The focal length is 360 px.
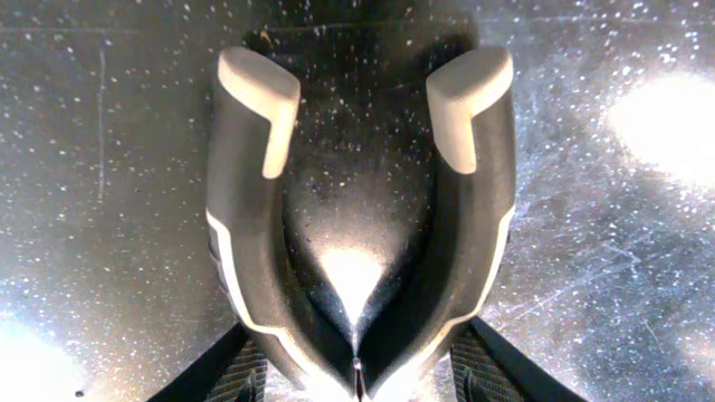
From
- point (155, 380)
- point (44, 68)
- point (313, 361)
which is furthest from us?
point (155, 380)

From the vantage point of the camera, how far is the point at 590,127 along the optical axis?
0.073 meters

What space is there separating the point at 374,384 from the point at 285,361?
25 mm

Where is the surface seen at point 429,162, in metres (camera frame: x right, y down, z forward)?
(0.016, -0.008, 0.074)

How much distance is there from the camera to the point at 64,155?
0.067 meters

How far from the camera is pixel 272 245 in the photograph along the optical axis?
65mm

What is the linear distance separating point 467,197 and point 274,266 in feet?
0.121

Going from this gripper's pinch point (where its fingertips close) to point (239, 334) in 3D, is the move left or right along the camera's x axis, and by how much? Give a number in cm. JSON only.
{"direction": "left", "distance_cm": 2.4}

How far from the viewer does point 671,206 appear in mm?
85

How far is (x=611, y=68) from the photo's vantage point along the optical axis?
0.067 metres

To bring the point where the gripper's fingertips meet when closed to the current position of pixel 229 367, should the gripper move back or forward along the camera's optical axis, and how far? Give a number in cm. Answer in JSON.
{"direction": "back", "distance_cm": 2.8}

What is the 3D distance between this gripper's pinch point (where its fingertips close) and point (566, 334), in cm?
6.7

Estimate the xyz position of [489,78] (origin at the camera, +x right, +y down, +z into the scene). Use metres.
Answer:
(0.021, -0.018, 0.054)

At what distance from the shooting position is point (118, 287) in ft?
0.281

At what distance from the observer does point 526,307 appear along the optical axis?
10.1 cm

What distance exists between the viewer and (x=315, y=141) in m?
0.070

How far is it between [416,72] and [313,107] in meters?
0.019

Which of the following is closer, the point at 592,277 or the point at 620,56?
the point at 620,56

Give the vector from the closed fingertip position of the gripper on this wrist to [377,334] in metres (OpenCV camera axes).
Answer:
(0.007, -0.001, -0.001)

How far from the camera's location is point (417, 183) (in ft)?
0.252

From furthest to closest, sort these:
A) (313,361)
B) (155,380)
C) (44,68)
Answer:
(155,380), (313,361), (44,68)

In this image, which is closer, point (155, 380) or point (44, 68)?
point (44, 68)

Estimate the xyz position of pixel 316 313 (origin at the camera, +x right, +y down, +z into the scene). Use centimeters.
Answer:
(-0.8, 2.8, 9.1)

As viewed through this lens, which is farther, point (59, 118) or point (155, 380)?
point (155, 380)

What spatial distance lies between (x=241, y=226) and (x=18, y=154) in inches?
1.80
